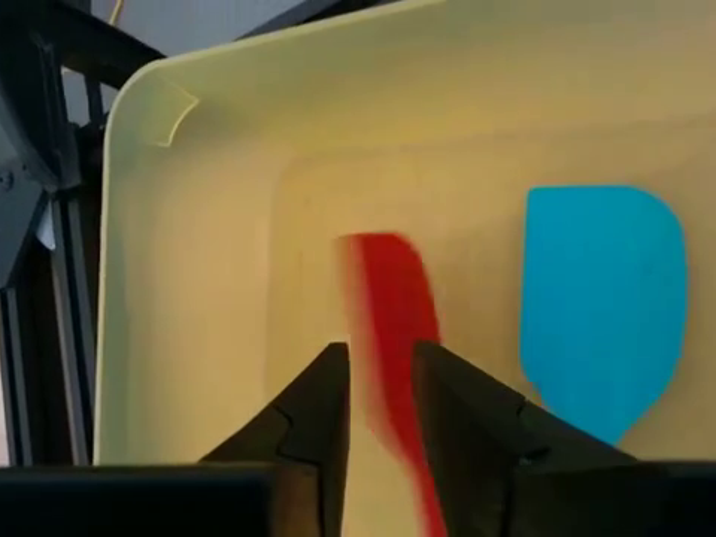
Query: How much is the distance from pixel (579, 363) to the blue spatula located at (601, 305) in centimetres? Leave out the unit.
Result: 1.8
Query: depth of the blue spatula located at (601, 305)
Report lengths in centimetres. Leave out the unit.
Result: 13.9
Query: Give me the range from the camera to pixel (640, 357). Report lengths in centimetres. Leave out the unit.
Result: 13.6
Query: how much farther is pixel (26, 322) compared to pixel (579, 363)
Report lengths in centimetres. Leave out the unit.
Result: 7.7
